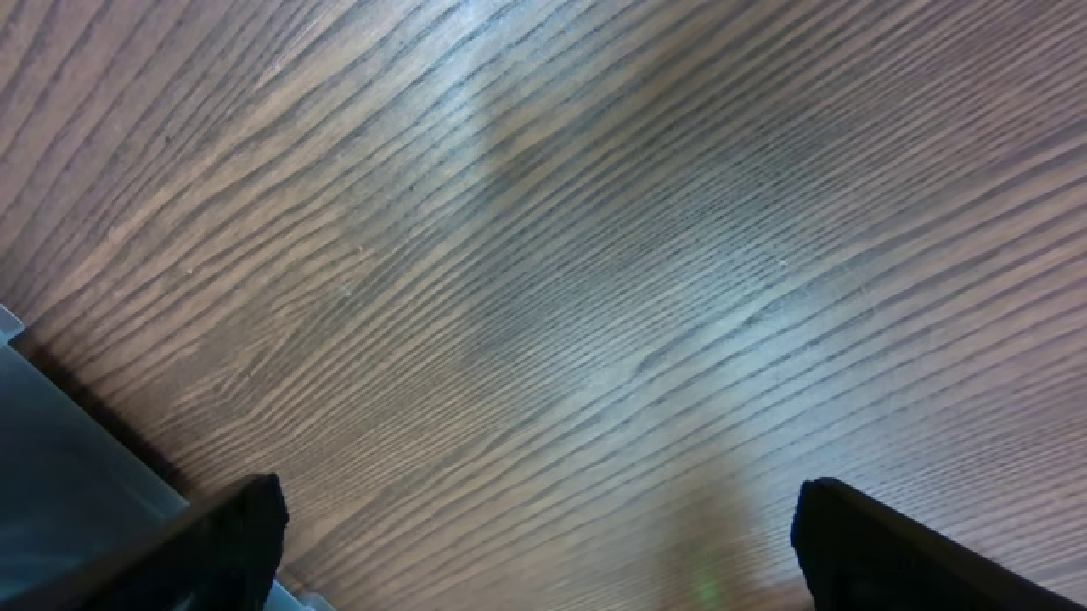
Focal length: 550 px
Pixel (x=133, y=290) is 0.0 centimeters above the work surface.
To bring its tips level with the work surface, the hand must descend 12.3 centimeters.
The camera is 18.8 centimeters above the work surface.
